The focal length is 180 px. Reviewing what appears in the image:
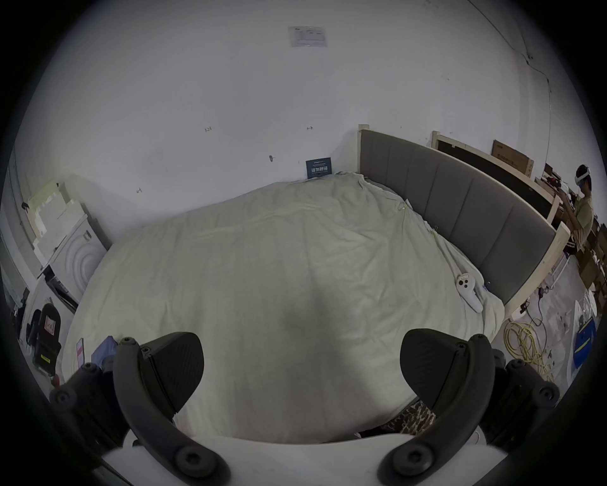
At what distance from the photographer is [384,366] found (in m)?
0.322

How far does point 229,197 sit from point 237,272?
28.98 inches

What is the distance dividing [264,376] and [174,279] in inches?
19.67

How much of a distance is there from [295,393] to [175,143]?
1.299m

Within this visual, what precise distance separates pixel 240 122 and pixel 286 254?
2.765ft

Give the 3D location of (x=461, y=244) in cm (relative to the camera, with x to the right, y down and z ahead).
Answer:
(54.9, 0.3, 46.7)

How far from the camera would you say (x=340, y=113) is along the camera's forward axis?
3.105 ft

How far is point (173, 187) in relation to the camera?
3.125 feet

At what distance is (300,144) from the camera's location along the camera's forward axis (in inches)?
40.72

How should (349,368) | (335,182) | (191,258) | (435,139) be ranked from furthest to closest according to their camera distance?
1. (435,139)
2. (335,182)
3. (191,258)
4. (349,368)

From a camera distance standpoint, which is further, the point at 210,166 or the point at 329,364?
the point at 210,166

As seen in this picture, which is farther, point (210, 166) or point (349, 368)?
point (210, 166)

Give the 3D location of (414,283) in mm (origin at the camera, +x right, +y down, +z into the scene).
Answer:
(330, 119, 463)

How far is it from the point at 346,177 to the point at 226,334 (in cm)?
103.0

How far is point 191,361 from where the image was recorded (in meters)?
0.067

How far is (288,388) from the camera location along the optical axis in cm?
31.3

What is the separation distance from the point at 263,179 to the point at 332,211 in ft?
1.940

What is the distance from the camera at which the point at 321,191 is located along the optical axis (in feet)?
3.081

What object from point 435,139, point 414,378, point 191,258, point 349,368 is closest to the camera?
point 414,378

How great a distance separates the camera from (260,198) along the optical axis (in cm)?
98.2

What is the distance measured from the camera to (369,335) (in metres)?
0.386

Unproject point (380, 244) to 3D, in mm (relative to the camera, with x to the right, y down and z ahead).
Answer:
(266, 3, 586)

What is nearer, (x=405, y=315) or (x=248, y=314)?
(x=405, y=315)
